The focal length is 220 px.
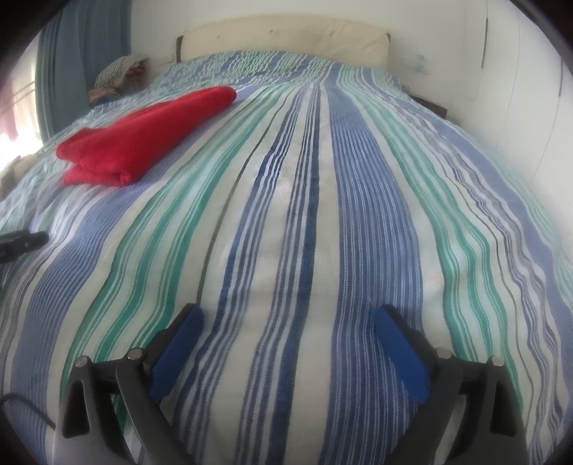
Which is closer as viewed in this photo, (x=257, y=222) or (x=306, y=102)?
(x=257, y=222)

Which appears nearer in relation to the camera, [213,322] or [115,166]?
[213,322]

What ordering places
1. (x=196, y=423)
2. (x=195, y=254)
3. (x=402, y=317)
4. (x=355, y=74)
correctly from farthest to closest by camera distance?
(x=355, y=74) > (x=195, y=254) > (x=402, y=317) > (x=196, y=423)

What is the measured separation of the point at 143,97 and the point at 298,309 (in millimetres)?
1254

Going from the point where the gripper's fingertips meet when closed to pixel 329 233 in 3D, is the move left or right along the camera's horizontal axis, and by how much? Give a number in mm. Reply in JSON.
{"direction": "right", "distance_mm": 21}

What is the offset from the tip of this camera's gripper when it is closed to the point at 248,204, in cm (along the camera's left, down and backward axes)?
(2.6, -6.2, -0.5)

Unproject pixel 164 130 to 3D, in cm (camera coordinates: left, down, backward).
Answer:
(13.6, -12.5, -19.0)

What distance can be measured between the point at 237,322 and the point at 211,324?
11 millimetres

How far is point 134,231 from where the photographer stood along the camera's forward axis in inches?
4.50

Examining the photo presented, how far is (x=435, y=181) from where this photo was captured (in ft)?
0.538

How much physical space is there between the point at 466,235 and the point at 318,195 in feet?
0.365

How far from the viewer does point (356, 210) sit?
0.130m

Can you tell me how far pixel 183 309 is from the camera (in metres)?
0.081

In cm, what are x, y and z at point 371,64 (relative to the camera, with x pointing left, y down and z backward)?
(-55.5, -121.0, -103.4)

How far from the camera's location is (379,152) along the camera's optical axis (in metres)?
0.193

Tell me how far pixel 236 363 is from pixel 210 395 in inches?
0.66

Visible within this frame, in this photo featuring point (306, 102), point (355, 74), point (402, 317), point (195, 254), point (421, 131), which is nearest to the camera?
point (402, 317)

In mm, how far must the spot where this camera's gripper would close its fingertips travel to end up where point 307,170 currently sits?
101

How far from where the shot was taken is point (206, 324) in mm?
85

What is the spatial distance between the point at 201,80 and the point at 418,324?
53.35 inches

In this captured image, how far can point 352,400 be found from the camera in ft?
0.208

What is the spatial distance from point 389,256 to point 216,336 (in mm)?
91

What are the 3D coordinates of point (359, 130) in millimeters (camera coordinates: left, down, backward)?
(-85, -137, -231)

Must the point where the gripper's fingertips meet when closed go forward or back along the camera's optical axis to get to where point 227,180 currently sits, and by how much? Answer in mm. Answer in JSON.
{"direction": "forward", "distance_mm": 24}

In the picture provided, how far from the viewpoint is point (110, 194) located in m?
0.143

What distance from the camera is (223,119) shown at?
0.849 feet

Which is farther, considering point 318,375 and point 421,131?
point 421,131
